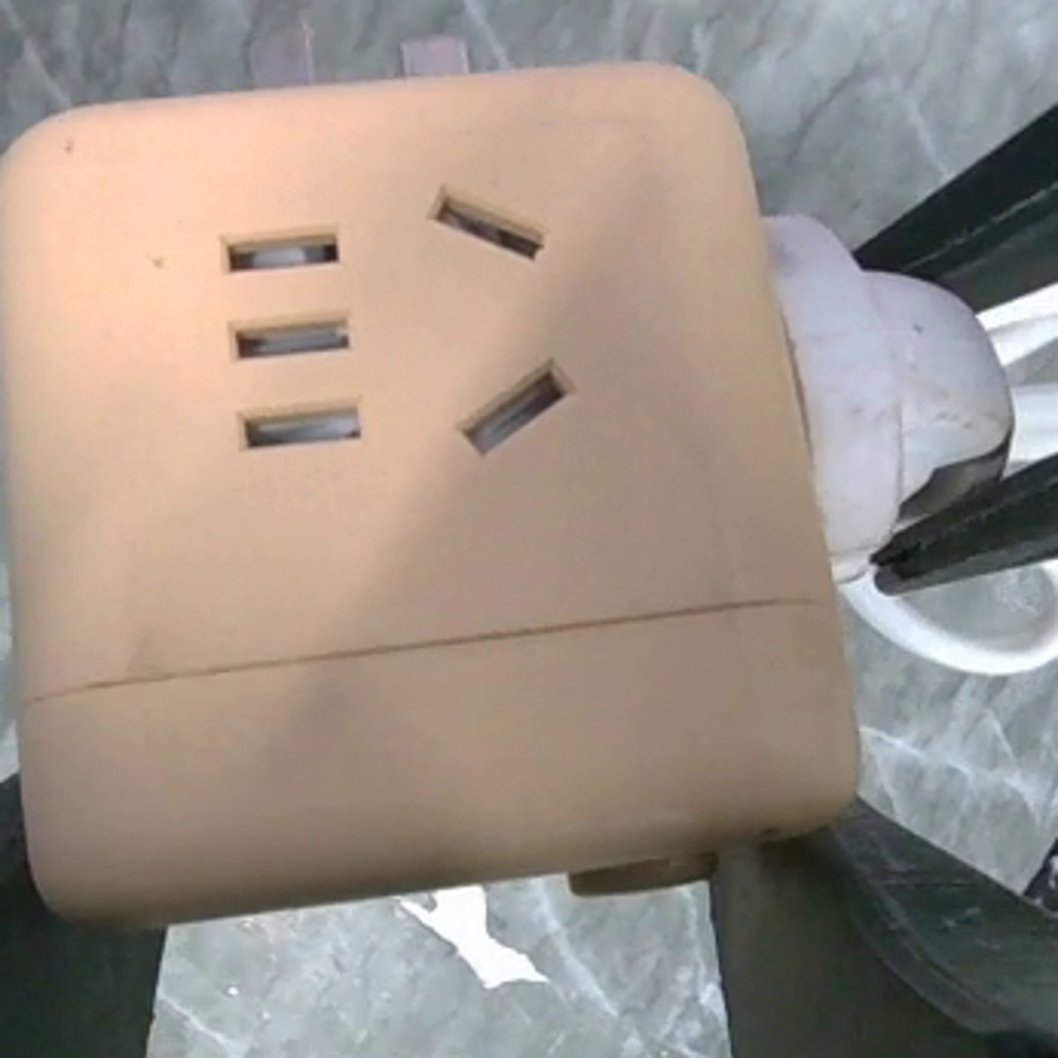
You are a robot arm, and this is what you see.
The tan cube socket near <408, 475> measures 5 centimeters across.
